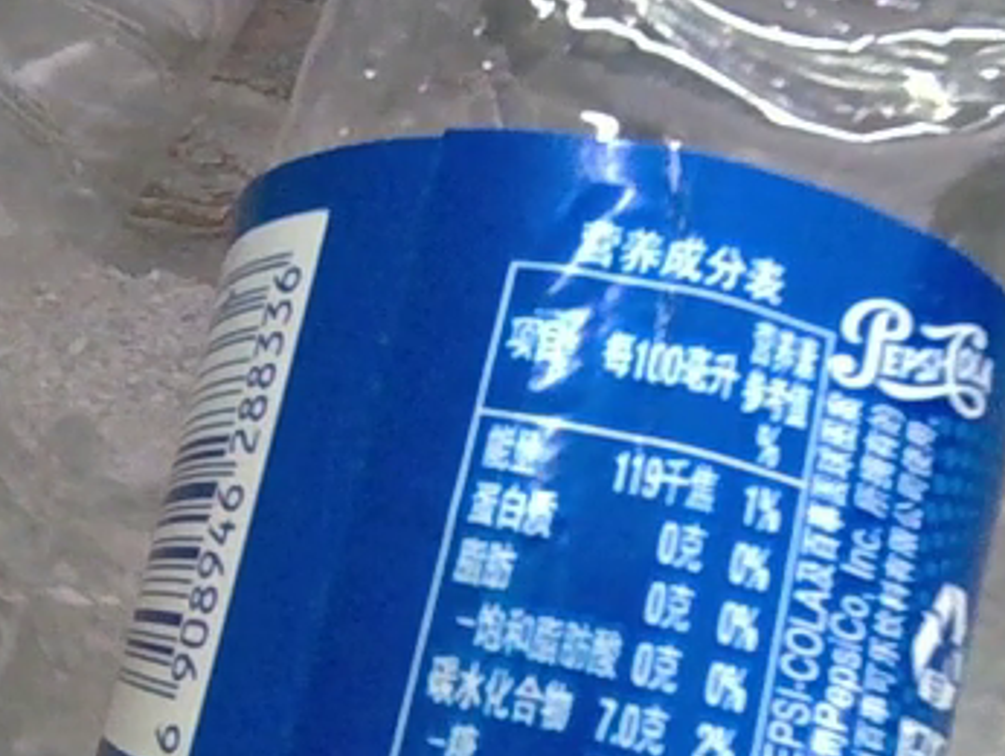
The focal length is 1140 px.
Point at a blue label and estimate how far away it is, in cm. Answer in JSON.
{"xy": [547, 635], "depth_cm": 5.5}
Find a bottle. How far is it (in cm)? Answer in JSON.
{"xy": [672, 228], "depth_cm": 5.8}
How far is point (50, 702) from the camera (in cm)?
21.8
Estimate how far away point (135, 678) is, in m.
0.071
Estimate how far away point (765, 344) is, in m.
0.058
